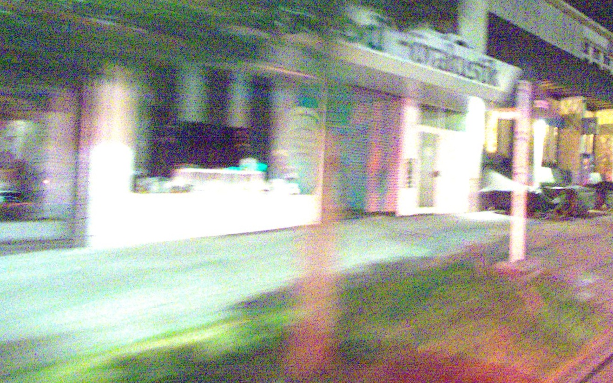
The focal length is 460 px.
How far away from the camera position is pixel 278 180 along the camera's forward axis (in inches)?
356

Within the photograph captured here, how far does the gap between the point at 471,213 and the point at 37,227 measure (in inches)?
395

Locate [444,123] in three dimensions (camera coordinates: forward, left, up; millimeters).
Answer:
(11883, -3618, 1703)

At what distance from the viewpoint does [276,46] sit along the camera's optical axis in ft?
11.5

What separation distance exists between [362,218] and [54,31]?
8.67m

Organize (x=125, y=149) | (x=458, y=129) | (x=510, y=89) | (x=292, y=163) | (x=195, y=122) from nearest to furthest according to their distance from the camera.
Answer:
(x=510, y=89) < (x=125, y=149) < (x=195, y=122) < (x=292, y=163) < (x=458, y=129)

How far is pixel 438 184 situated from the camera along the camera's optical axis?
1193 centimetres

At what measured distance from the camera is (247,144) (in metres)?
9.08

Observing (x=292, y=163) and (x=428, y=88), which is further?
(x=428, y=88)

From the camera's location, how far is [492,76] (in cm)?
1019

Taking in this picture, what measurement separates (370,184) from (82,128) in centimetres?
703

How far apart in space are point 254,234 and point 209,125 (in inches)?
80.5

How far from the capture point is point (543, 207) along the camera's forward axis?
12.1 metres

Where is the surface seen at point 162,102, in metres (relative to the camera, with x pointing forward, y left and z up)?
(7.95, 2.48, 1.49)

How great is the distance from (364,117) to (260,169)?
401 centimetres

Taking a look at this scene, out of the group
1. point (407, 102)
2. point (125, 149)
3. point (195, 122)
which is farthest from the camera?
point (407, 102)

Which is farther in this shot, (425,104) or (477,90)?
(425,104)

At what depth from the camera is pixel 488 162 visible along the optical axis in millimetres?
14716

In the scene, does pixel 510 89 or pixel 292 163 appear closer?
pixel 510 89

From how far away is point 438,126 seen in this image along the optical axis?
464 inches

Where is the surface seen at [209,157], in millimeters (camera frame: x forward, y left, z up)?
(8255, 1728, 594)

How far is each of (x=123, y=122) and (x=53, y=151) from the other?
4.28 ft

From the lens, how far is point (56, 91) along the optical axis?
6789mm
